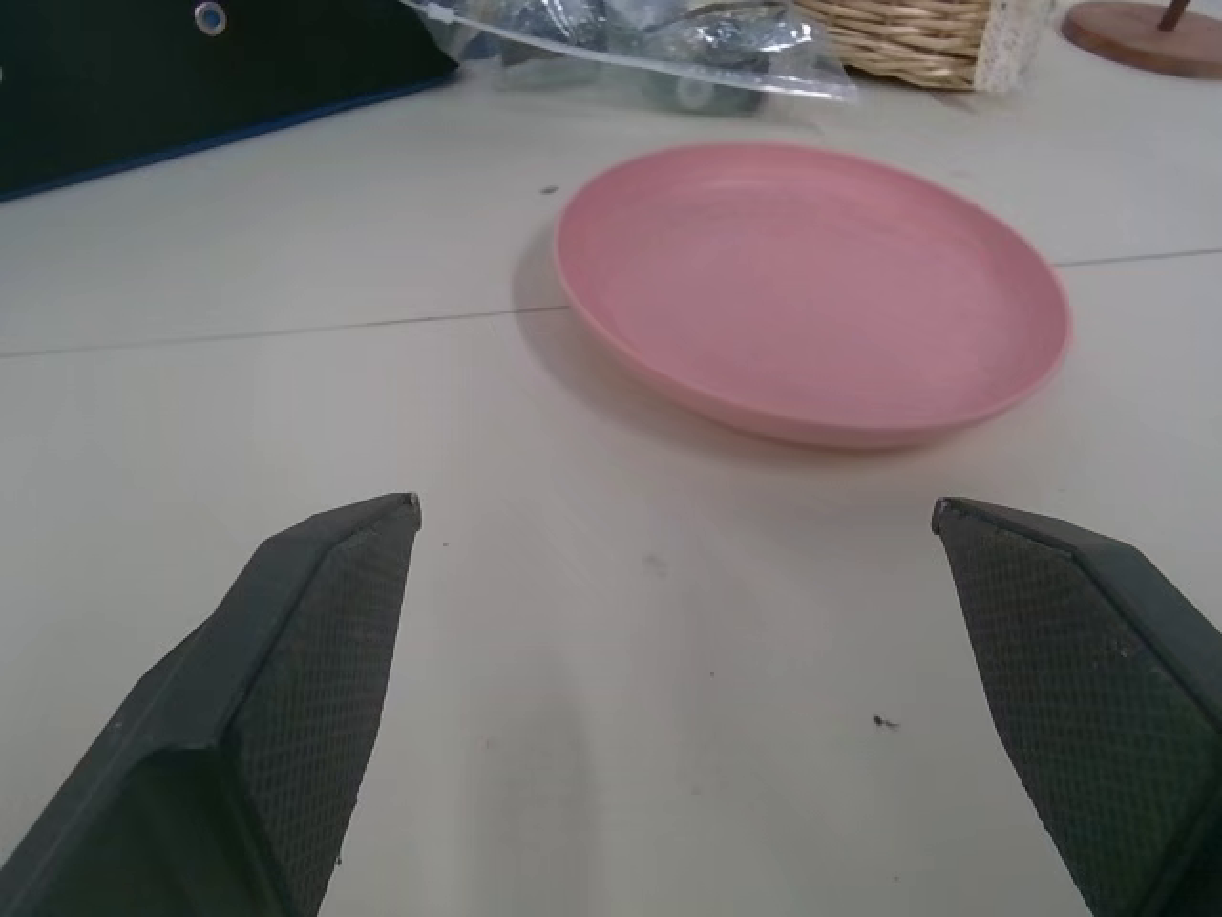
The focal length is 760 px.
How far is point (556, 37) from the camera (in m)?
0.42
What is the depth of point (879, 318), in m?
0.29
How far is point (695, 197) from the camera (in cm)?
33.8
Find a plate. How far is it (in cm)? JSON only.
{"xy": [808, 295], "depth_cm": 30.4}
